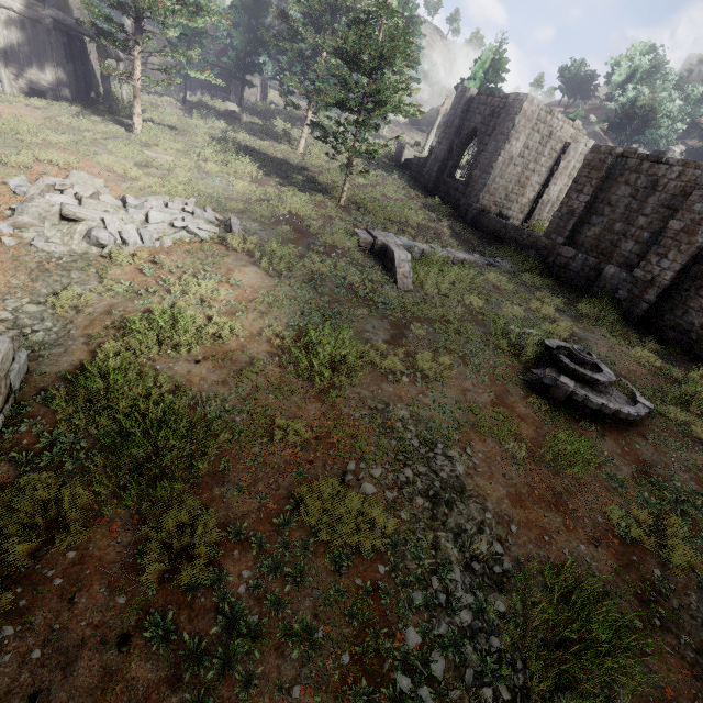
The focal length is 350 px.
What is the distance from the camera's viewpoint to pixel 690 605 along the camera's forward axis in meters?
5.42

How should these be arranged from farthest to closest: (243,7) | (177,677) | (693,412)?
1. (243,7)
2. (693,412)
3. (177,677)

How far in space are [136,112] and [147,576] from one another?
2070 cm

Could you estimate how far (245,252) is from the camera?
11.0m

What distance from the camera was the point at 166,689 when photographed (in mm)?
3768

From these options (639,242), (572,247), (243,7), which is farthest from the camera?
(243,7)

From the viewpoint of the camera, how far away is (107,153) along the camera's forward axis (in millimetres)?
13922

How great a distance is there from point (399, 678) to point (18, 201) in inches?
515

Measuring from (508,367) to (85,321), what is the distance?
417 inches

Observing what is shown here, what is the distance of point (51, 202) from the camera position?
8906 mm

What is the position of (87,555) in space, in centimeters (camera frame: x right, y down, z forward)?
(-340, 262, 452)

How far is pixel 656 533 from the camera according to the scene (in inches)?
255

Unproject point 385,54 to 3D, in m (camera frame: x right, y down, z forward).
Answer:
(1.34, -11.91, 14.09)

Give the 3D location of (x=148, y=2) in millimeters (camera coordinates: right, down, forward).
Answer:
(-7865, -13534, 13641)

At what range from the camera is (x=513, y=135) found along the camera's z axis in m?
19.5

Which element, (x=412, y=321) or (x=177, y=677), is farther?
(x=412, y=321)

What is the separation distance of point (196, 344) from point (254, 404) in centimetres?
182

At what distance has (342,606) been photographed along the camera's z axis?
185 inches

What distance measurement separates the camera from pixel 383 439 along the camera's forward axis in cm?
686

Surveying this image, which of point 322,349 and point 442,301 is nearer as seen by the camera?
point 322,349

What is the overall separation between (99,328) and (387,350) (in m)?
6.63

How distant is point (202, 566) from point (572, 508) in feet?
21.2

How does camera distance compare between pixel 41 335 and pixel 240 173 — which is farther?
pixel 240 173
